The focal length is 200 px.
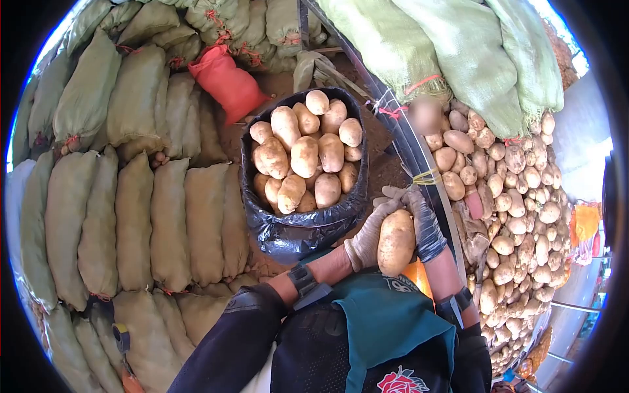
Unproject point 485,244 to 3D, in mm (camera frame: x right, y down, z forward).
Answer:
(503, 123, 408)

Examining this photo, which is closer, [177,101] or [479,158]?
[479,158]

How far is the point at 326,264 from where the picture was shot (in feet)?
1.096

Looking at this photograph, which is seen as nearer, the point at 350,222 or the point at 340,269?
the point at 340,269

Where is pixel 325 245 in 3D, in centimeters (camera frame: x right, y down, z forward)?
(4.2, 13.1, 59.2)

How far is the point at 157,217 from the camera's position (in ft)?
2.611

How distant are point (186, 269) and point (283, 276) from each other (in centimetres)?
78.8

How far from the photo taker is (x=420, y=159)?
1.508 feet

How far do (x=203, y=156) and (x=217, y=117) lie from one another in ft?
1.192

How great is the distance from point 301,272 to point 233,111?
4.082ft

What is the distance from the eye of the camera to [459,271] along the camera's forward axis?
0.406 metres

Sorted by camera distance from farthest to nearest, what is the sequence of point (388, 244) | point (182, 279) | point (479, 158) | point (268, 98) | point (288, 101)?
point (268, 98) > point (182, 279) > point (288, 101) > point (479, 158) > point (388, 244)

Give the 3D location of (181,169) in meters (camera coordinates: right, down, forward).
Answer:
(-0.696, -0.175, 0.904)

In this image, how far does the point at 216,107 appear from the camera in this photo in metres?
1.309

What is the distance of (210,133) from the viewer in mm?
1226

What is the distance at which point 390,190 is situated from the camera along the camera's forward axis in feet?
1.200

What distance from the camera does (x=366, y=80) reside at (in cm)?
54.9

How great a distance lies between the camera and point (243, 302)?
0.269m

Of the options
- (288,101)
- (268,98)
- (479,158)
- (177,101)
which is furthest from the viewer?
(268,98)

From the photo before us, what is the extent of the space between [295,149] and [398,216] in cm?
32.3

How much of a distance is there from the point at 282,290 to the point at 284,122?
438 mm

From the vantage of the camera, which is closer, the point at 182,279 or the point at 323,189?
the point at 323,189

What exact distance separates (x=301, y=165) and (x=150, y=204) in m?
0.855
